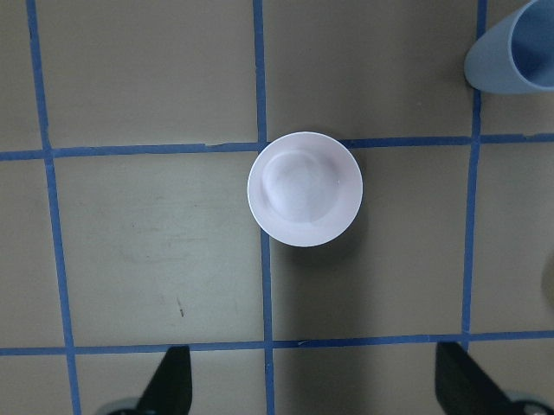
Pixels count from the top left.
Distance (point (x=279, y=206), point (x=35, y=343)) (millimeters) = 338
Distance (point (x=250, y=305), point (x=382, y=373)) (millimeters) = 184
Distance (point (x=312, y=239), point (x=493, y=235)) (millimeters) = 220
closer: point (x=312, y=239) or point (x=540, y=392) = point (x=312, y=239)
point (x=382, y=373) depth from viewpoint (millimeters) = 494
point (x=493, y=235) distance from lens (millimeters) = 469
